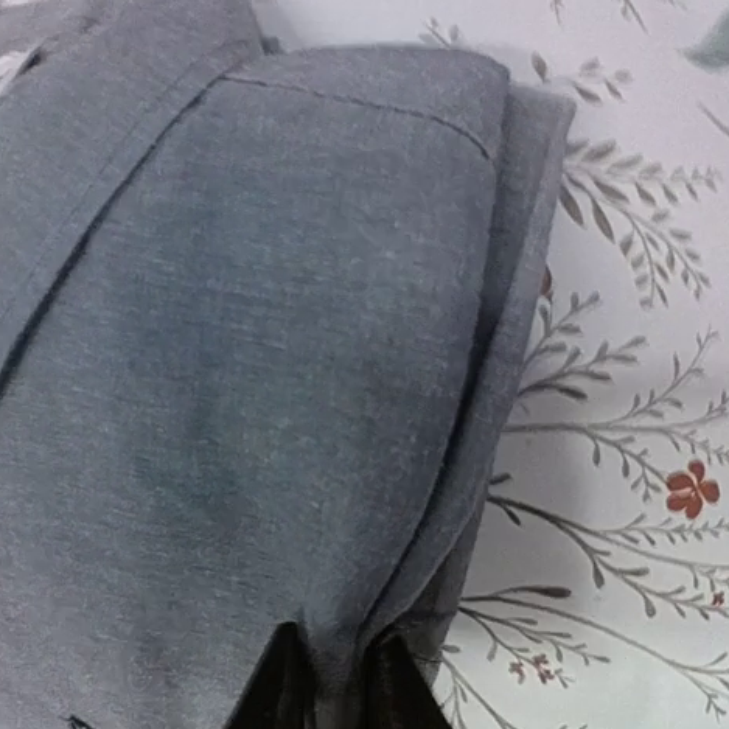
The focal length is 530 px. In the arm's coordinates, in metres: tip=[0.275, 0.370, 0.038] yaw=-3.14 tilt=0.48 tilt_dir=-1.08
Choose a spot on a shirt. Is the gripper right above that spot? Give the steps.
Shirt: at (219, 358)
Where the gripper would land: (362, 586)
Offset right in the image ≈ -0.018 m
Offset up in the image ≈ 0.055 m
Image right, in the arm's axes = (cos(yaw), sin(yaw)) = (cos(-3.14), sin(-3.14)) = (-1.000, -0.002)
Image up, in the arm's axes = (-sin(yaw), cos(yaw)) = (0.002, -1.000)
Move = offset right × image right + offset up × image up = -0.018 × (-1.000, -0.002) + 0.055 × (0.002, -1.000) = (0.018, -0.055) m
Target = tip + move = (0.275, 0.370) + (0.018, -0.055) = (0.293, 0.315) m
Length of the move = √(0.018² + (-0.055)²) = 0.058 m
Lined up (within 0.02 m)? 0.058 ≥ 0.02, so no
